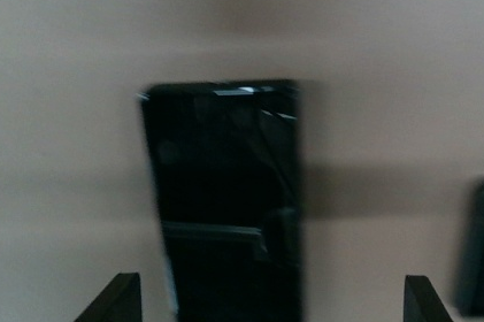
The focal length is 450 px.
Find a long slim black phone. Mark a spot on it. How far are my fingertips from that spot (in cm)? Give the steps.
Where the fingertips would meet: pixel (273, 285), depth ≈ 16.4 cm
Long slim black phone: pixel (222, 139), depth ≈ 20.1 cm
Ahead = object depth - fingertip depth = 20.1 - 16.4 = 3.7 cm
Right of the fingertips ≈ -2.5 cm
Down from the fingertips ≈ -5.2 cm
Distance = √(ahead² + right² + down²) = √(3.7² + (-2.5)² + (-5.2)²) = 6.9 cm
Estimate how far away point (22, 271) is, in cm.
23.8
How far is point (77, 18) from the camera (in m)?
0.190
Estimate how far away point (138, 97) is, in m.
0.204
